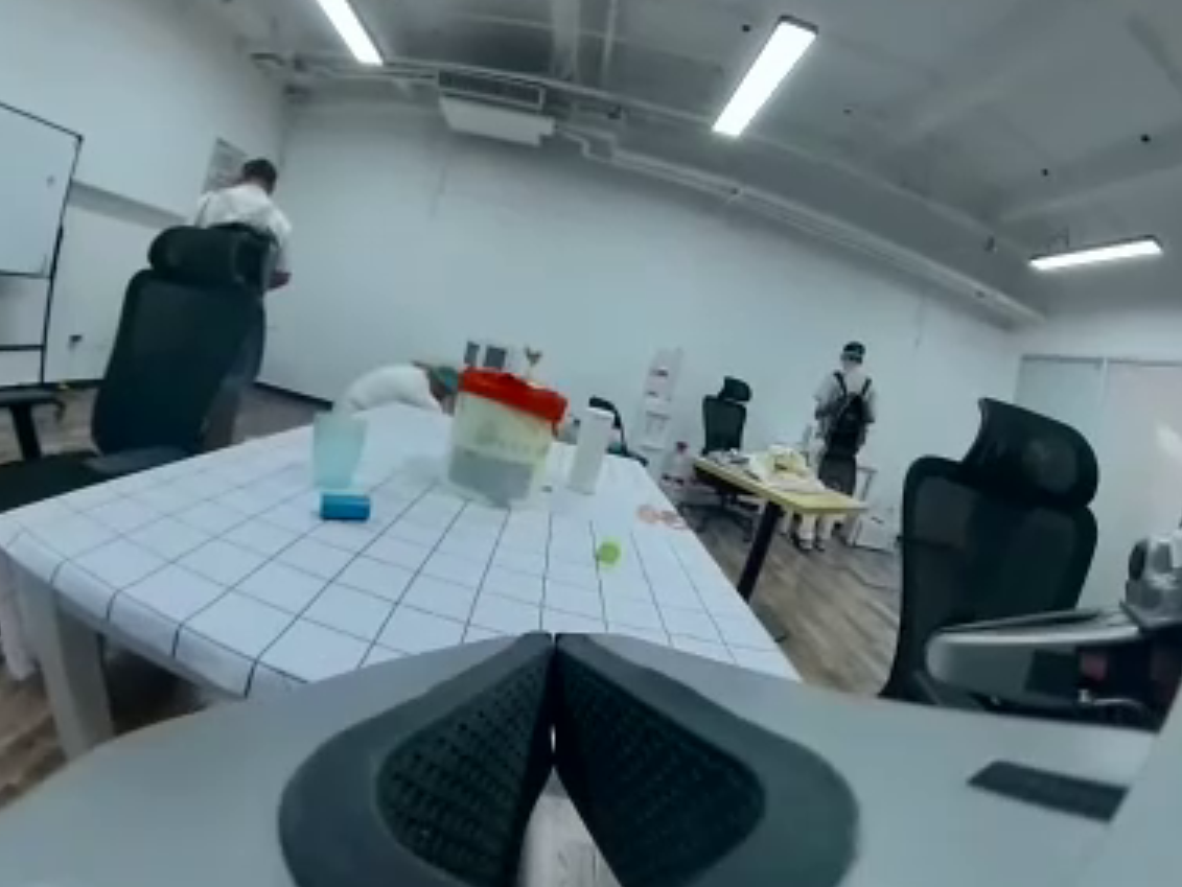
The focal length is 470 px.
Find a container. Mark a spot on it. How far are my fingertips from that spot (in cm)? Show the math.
Where the fingertips would meet: pixel (581, 622), depth ≈ 11.0 cm
Container: pixel (500, 440), depth ≈ 74.5 cm
Forward = object depth - fingertip depth = 74.5 - 11.0 = 63.5 cm
Right of the fingertips ≈ -8.6 cm
Down from the fingertips ≈ 0.4 cm
Distance = sqrt(forward^2 + right^2 + down^2) = sqrt(63.5^2 + (-8.6)^2 + 0.4^2) = 64.1 cm
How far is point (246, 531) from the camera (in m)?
0.46
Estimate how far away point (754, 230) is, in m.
4.11
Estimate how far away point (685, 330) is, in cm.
416.1
